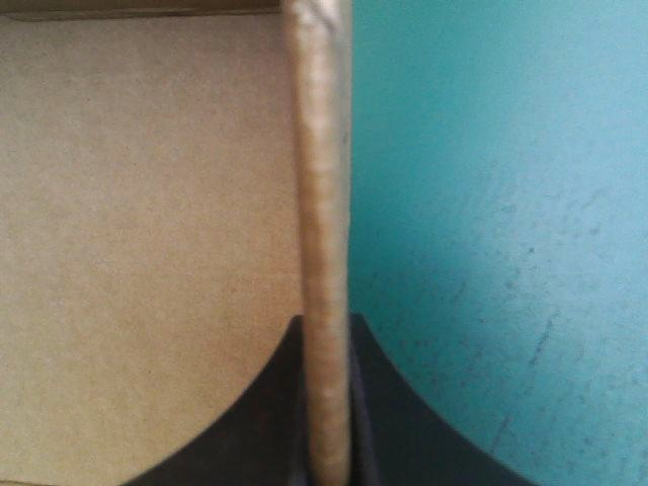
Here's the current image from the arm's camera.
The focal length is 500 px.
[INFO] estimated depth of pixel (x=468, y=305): 27.7 cm
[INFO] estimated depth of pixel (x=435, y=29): 32.8 cm
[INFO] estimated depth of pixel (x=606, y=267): 25.8 cm
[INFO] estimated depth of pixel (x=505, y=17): 31.2 cm
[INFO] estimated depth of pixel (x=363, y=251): 30.7 cm
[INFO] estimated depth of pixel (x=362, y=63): 34.1 cm
